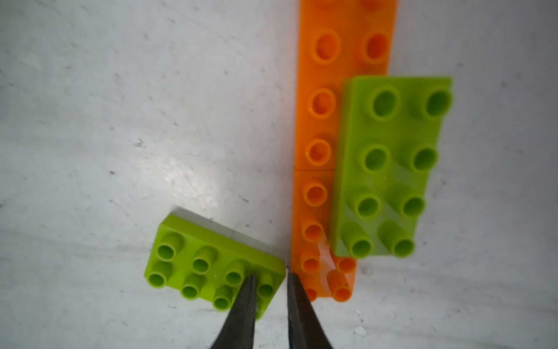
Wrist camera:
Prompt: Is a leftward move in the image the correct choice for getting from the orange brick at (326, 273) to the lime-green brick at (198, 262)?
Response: yes

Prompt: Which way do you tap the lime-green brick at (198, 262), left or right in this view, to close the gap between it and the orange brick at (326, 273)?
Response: right

